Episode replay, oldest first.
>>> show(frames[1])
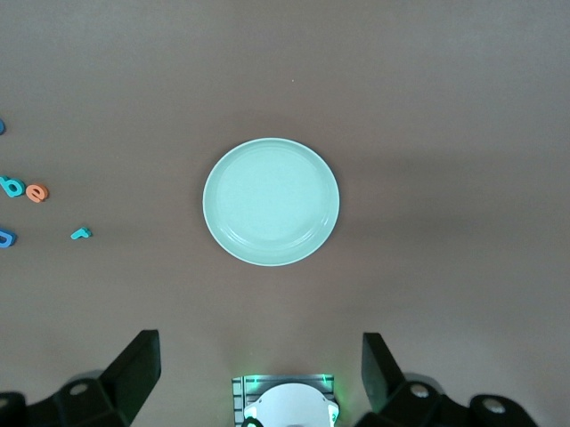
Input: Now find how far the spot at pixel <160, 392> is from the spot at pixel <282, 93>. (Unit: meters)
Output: 0.600
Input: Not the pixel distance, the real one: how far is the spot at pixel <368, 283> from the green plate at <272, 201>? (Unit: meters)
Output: 0.223
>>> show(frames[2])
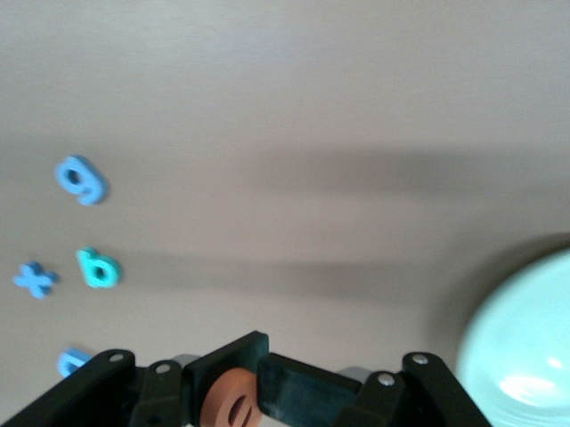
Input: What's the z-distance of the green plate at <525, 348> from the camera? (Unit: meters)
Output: 0.269
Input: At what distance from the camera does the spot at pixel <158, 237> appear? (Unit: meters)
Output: 0.261
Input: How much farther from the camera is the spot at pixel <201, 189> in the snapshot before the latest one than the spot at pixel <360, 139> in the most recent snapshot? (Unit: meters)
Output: 0.286
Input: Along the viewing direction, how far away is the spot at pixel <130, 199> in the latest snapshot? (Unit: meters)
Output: 0.252
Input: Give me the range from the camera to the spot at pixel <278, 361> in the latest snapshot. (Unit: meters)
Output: 0.118
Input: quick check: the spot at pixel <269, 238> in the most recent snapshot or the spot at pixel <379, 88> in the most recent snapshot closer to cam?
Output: spot at pixel <379, 88> in the most recent snapshot
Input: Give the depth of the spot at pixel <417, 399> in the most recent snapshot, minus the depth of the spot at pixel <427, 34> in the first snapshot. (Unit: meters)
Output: -0.346
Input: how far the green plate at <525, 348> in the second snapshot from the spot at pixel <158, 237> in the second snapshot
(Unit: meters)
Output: 0.298
